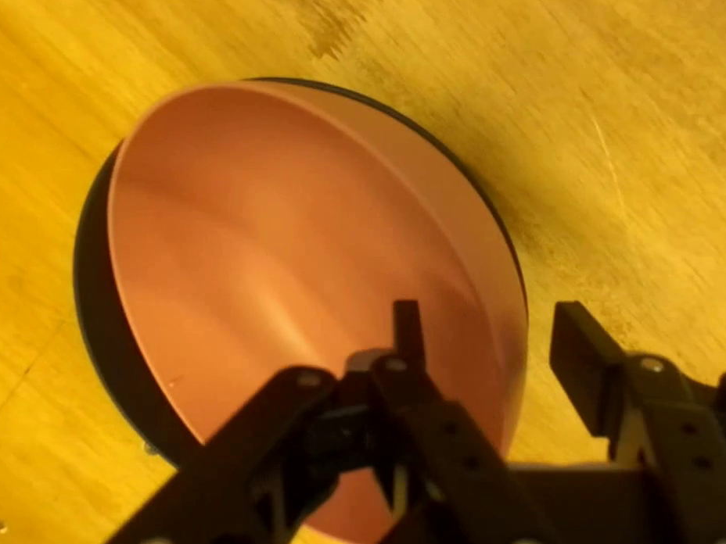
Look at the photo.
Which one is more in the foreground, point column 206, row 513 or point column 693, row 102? point column 206, row 513
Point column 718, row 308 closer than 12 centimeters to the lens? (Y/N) N
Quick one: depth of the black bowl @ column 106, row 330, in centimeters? 24.0 centimeters
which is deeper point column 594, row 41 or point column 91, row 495 point column 91, row 495
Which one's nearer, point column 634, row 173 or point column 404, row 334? point column 404, row 334
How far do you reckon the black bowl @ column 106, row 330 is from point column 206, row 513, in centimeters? 17.8 centimeters
